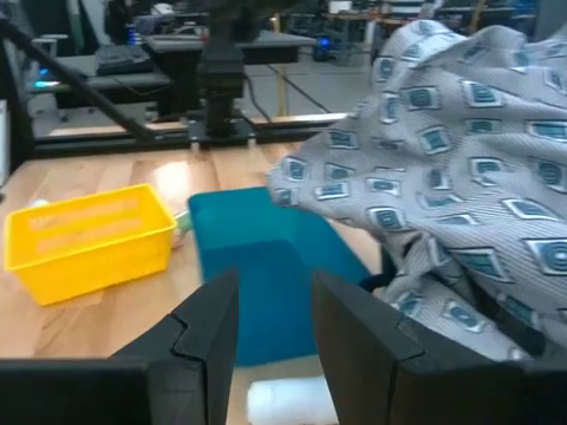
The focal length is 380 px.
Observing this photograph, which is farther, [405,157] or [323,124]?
[323,124]

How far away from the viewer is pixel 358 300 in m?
0.084

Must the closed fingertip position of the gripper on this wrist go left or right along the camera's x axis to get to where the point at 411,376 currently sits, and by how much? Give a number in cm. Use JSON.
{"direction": "right", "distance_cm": 2.0}

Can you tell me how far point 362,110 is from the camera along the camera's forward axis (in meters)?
0.236

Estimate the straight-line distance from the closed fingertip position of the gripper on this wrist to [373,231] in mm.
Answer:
103

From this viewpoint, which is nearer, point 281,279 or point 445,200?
point 445,200

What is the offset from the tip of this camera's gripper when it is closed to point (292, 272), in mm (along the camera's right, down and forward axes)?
(9, 43, 295)

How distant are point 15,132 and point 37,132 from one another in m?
0.055

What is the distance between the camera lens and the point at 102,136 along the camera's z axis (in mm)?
704

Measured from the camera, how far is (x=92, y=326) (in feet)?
1.060

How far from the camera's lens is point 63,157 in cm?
66.1

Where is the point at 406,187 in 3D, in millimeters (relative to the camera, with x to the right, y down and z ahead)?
(66, -14, 216)

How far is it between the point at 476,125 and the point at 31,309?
1.268ft

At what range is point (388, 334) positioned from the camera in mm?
69

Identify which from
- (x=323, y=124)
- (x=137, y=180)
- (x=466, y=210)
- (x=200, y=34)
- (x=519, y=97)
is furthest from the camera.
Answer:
(x=200, y=34)

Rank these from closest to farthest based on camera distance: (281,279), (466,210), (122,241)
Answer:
(466,210) < (122,241) < (281,279)

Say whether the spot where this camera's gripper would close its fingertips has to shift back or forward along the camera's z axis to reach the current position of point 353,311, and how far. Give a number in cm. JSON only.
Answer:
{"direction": "back", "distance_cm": 3.0}

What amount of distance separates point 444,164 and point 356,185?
55 millimetres

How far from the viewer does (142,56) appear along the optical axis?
111.7 cm

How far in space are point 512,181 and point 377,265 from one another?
0.759 feet

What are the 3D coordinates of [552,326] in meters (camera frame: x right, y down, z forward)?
(0.106, 0.045, 0.162)

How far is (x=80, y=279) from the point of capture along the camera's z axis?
33.8 cm

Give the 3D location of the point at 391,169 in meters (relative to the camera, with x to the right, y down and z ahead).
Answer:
(0.063, -0.025, 0.235)

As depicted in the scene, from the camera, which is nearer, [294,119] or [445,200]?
[445,200]

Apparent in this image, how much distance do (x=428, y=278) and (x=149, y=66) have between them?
1079 millimetres

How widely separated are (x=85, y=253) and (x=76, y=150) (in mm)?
425

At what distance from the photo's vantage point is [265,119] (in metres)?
0.824
